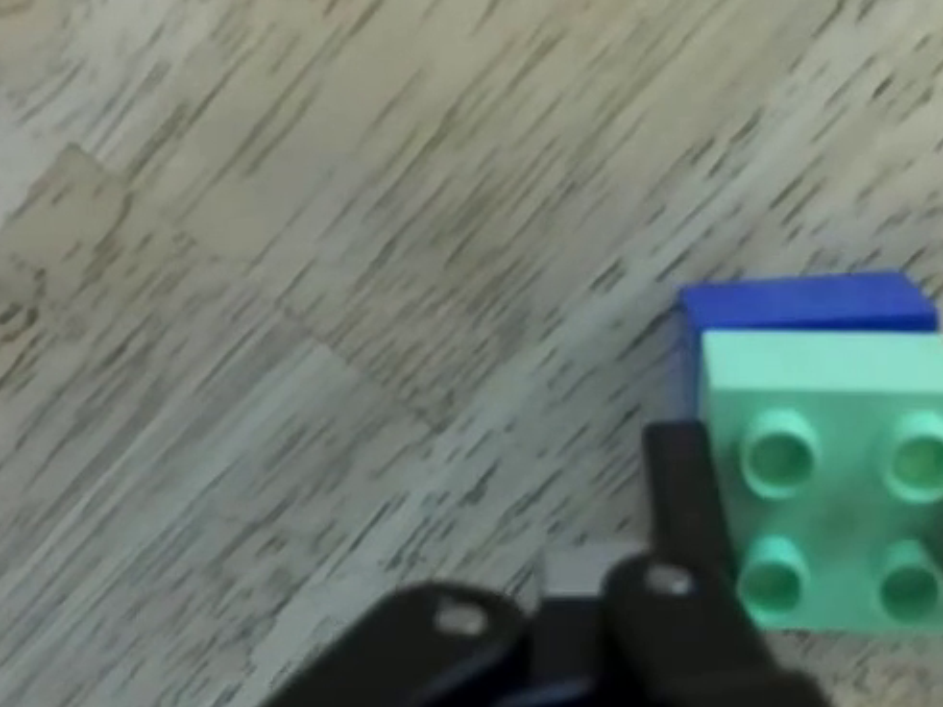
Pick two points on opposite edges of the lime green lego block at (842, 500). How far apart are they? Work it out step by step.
Real size ≈ 3.5 cm
Opposite edges: (839, 628), (847, 332)
Size in pixels = √((847 - 839)² + (628 - 332)²) = 296 px
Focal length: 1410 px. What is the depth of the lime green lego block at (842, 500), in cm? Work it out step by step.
Depth = focal length · real size / size in pixels = 1410 · 3.5 / 296 = 16.7 cm
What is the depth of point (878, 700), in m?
0.22
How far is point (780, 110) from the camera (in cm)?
18.5
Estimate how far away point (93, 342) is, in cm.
19.1
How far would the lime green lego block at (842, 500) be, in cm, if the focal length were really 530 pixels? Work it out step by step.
Depth = focal length · real size / size in pixels = 530 · 3.5 / 296 = 6.3 cm
